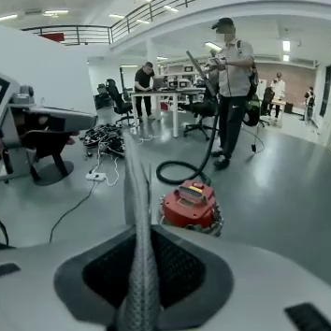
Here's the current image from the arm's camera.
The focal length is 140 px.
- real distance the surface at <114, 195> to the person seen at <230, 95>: 154 cm
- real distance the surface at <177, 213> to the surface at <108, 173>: 122 cm
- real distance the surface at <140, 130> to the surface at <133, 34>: 405 cm
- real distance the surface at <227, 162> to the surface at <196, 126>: 104 cm
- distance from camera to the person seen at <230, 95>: 135 cm
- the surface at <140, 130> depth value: 282 cm
